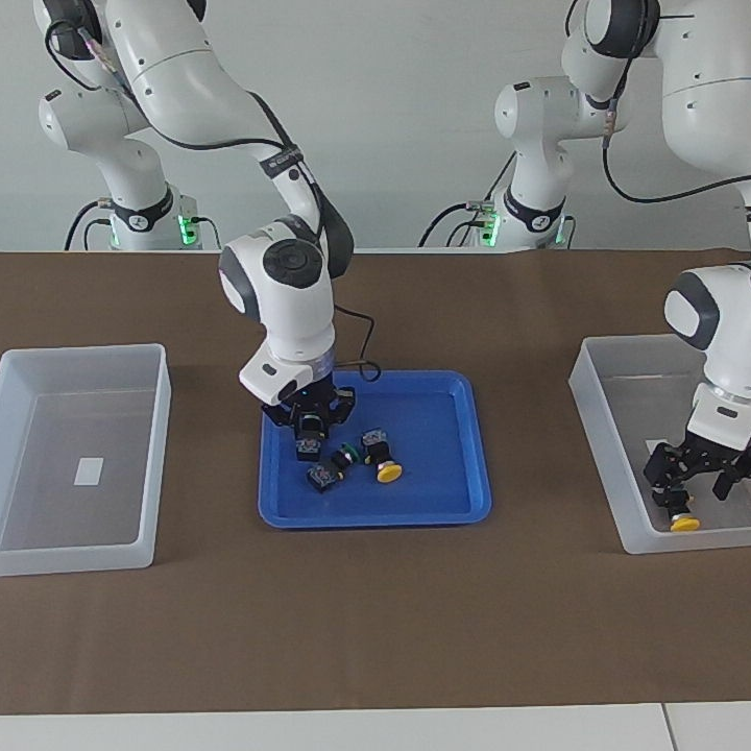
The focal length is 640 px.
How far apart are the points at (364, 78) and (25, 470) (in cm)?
123.0
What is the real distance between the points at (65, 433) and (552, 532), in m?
0.750
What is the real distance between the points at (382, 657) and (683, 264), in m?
0.941
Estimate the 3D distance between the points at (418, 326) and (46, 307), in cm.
66.7
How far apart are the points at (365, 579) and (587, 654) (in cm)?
30.0
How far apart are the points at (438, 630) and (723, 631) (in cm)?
37.9
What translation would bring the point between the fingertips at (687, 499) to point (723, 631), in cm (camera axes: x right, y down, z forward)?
1.7, 16.5, -5.6
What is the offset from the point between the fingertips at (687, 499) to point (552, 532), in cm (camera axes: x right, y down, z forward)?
-18.6, 5.1, 1.6
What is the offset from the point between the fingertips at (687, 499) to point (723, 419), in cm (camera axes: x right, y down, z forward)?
-4.6, -12.3, -16.3
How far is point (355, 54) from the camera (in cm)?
156.7
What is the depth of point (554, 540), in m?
0.914
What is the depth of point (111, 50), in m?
0.777
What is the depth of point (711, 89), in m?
0.733
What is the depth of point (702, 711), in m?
0.789
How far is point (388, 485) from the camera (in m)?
0.951
